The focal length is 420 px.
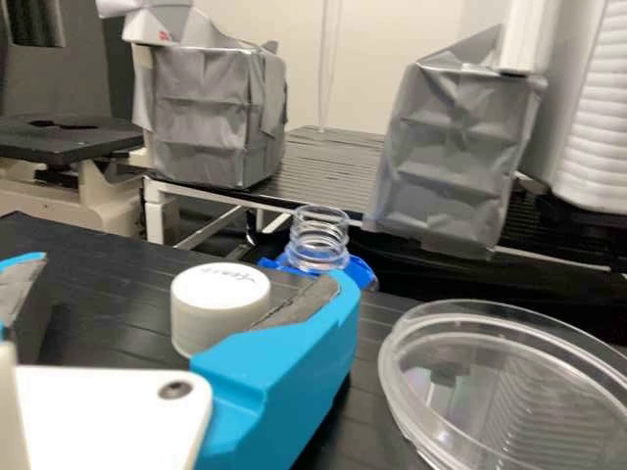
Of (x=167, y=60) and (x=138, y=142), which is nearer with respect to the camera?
(x=167, y=60)

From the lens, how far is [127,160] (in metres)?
0.42

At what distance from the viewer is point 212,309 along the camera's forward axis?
0.513 ft

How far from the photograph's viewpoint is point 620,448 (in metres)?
0.15

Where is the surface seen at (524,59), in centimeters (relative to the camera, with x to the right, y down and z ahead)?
(12.4, -10.4, 25.4)

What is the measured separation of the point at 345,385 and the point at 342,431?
0.02 m

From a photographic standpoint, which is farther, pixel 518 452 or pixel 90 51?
pixel 90 51

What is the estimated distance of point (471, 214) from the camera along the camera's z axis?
30.1 centimetres

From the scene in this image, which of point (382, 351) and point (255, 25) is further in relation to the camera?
point (255, 25)

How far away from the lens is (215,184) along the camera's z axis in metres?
0.37

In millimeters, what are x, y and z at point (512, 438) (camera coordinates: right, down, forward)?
(69, 70, 149)

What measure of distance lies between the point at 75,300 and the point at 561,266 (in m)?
0.32

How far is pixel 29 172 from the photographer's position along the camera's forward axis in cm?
47.7

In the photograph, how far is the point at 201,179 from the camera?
1.237ft

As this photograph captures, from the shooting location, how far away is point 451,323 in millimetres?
191

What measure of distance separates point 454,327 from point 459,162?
140 millimetres

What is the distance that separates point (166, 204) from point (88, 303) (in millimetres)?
231
